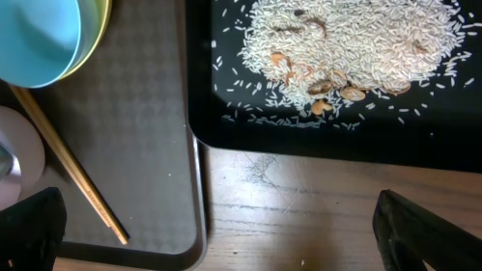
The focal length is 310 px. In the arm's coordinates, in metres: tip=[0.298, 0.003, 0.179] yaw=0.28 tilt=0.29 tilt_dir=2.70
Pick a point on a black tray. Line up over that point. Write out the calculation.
Black tray: pixel (472, 117)
Where the gripper would land: (263, 91)
Gap right in the image ≈ 0.163 m
Gap up in the image ≈ -0.012 m
Image right, in the arm's axes = (cos(yaw), sin(yaw)) = (cos(0.28), sin(0.28)) = (0.961, 0.276)
Image up, in the arm's axes = (-sin(yaw), cos(yaw)) = (-0.276, 0.961)
Move = gap right · image right + gap up · image up = 0.163 · (0.961, 0.276) + (-0.012) · (-0.276, 0.961) = (0.160, 0.033) m
Goal = tip + move = (0.298, 0.003) + (0.160, 0.033) = (0.458, 0.036) m
Distance to move = √(0.160² + 0.033²) = 0.163 m
Lined up before the move (within 0.02 m)? 0.163 ≥ 0.02, so no
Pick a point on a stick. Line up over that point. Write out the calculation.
Stick: pixel (23, 96)
Where the gripper would land: (263, 91)
Gap right in the image ≈ -0.251 m
Gap up in the image ≈ -0.019 m
Image right, in the arm's axes = (cos(yaw), sin(yaw)) = (cos(0.28), sin(0.28)) = (0.961, 0.276)
Image up, in the arm's axes = (-sin(yaw), cos(yaw)) = (-0.276, 0.961)
Move = gap right · image right + gap up · image up = -0.251 · (0.961, 0.276) + (-0.019) · (-0.276, 0.961) = (-0.236, -0.088) m
Goal = tip + move = (0.298, 0.003) + (-0.236, -0.088) = (0.062, -0.085) m
Distance to move = √((-0.236)² + (-0.088)²) = 0.252 m
Lined up before the move (within 0.02 m)? 0.252 ≥ 0.02, so no
